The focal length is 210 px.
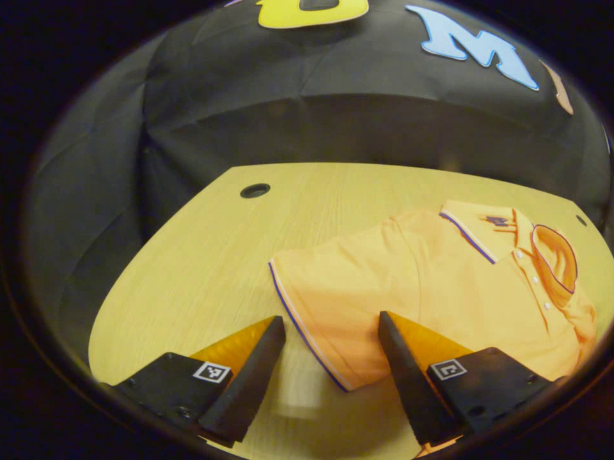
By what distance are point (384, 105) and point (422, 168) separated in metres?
0.187

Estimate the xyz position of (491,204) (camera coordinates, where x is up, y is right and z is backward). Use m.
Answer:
(0.058, 0.332, -0.256)

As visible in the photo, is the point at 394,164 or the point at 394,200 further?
the point at 394,164

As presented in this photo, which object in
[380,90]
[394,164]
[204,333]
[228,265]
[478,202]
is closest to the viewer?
[204,333]

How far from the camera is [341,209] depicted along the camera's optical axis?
10.99 inches

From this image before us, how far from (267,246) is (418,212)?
0.675 ft

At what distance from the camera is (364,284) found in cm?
17.2

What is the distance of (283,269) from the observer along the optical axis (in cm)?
19.4

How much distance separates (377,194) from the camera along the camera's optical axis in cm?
30.5

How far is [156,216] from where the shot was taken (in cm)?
68.4

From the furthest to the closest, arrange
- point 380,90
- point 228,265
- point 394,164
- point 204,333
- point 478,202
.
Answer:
point 394,164 → point 380,90 → point 478,202 → point 228,265 → point 204,333

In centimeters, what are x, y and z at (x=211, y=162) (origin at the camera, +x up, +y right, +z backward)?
(24.0, -30.7, -56.5)

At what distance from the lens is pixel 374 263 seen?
192 mm

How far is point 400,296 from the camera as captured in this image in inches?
6.11

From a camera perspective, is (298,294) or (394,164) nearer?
(298,294)

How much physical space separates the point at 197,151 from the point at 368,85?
533 mm

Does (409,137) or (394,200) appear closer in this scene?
(394,200)

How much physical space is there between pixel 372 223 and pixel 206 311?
220 mm

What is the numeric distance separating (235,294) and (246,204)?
18.4cm

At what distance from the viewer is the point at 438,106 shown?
11.85 inches

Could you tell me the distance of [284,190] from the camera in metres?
0.350

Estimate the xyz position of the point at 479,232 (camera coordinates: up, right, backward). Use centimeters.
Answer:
(-0.2, 21.6, -19.1)

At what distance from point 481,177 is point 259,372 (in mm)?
574
